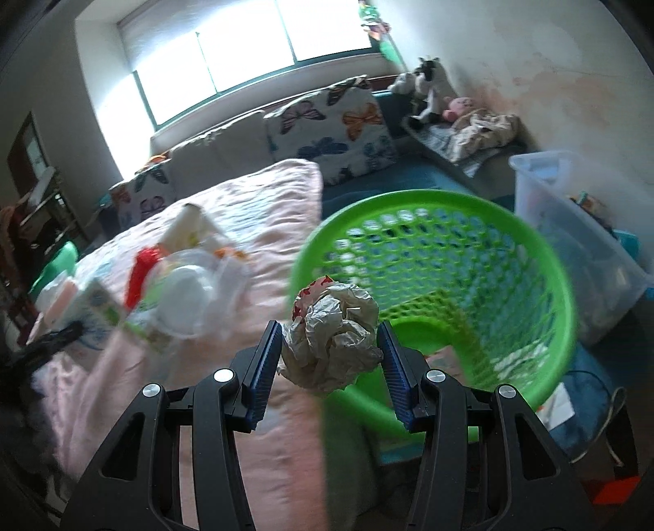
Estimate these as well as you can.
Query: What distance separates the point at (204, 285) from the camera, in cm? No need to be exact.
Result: 22
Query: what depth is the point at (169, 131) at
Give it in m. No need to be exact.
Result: 1.62
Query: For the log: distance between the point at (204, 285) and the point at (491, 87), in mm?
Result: 1147
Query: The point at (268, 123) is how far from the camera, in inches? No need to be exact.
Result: 42
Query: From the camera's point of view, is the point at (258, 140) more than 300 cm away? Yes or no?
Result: no
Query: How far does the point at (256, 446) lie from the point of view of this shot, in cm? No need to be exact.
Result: 13
